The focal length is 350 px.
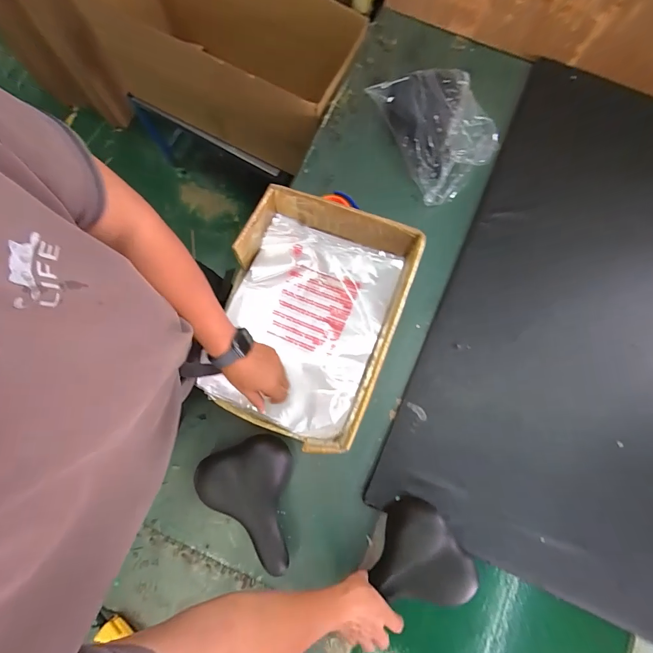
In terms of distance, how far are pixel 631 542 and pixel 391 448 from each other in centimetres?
43.9

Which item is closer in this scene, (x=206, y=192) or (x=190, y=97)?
(x=190, y=97)

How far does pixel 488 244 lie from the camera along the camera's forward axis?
83.5 centimetres

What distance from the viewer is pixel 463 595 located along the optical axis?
600 mm

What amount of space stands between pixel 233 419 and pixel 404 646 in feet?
2.955

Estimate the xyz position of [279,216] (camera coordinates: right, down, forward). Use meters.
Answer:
(-0.095, -0.224, 0.709)

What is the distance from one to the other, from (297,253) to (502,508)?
0.658 m

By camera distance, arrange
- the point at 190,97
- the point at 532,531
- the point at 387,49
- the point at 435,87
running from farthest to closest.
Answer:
the point at 190,97 → the point at 387,49 → the point at 435,87 → the point at 532,531

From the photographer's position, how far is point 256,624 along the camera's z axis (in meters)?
0.382

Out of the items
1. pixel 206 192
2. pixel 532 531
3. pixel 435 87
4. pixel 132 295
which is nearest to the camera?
pixel 132 295

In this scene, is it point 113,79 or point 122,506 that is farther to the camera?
point 113,79

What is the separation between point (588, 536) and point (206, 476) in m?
0.716

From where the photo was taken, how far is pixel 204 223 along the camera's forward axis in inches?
62.02

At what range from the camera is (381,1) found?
0.937 m

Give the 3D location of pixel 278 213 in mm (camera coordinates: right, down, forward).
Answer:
(-96, -226, 698)

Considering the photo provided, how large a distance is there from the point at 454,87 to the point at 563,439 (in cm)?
81.7

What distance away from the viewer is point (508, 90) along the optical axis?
90.5cm

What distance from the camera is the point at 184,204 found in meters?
1.585

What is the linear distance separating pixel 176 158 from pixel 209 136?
0.399 m

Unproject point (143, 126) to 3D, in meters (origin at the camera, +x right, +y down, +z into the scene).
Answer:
(-0.757, -0.827, 1.443)

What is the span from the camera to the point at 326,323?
2.370 ft

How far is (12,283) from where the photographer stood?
207 millimetres

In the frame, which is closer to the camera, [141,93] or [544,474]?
[544,474]
